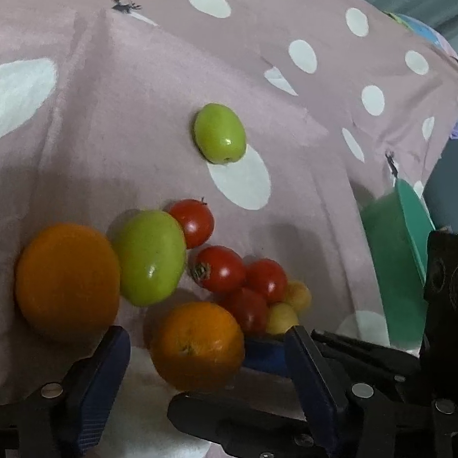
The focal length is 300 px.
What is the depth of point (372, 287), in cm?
24.5
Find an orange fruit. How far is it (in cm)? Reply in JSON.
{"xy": [198, 342], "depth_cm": 11.9}
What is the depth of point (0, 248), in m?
0.090
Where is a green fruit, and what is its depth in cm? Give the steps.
Position in the image: (149, 247)
Endpoints: (143, 211), (158, 301)
Apparent span = sqrt((158 - 143)^2 + (301 - 211)^2) = 91 px
Actual span ≈ 4.2 cm
Depth = focal length * actual span / apparent span = 300 * 4.2 / 91 = 13.8 cm
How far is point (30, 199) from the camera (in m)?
0.106
